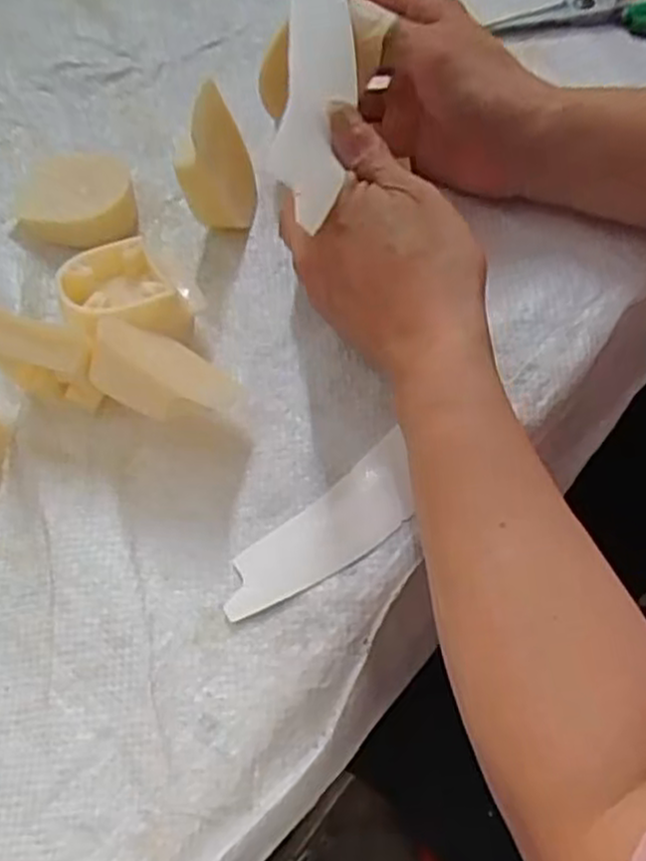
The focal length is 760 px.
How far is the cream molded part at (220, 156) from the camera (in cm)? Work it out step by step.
Edges: (197, 94), (251, 226)
Physical span ≈ 7.1 cm
Span in the image = √((251 − 197)² + (226 − 94)²) = 143 px
Depth = focal length × physical span ÷ span in the image = 760 × 7.1 ÷ 143 = 37.7 cm
